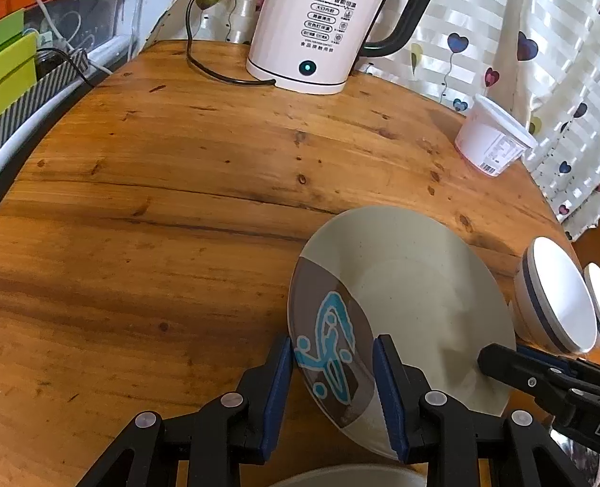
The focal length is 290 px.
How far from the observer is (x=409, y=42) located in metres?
0.43

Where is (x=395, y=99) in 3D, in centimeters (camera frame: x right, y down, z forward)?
(15.0, -24.1, 42.2)

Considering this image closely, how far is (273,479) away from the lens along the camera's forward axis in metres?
0.11

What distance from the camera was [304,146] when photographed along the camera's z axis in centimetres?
26.5

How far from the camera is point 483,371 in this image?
129 mm

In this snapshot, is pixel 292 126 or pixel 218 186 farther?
pixel 292 126

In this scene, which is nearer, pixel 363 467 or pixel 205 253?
pixel 363 467

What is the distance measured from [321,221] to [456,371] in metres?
0.14

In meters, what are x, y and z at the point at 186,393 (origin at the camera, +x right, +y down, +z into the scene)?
(-0.060, 0.074, 0.126)

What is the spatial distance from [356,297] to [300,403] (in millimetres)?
64

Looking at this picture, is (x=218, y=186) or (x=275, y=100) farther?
(x=275, y=100)

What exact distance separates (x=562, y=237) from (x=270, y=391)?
0.54 metres

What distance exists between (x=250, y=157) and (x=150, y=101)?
0.15 metres

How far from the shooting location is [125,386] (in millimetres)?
118

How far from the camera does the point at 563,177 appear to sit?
25.72 inches

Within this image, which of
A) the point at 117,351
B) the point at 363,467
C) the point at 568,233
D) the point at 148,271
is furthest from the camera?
the point at 568,233

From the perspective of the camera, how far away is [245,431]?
0.07m

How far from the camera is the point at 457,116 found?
0.49m

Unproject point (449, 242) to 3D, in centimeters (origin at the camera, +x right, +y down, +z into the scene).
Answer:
(10.0, -0.2, 17.9)

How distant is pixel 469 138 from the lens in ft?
1.14

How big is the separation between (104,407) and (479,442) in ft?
0.53

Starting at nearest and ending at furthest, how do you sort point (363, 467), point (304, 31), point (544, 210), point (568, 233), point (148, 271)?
point (363, 467) < point (148, 271) < point (304, 31) < point (544, 210) < point (568, 233)

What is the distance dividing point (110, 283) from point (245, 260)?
0.287ft
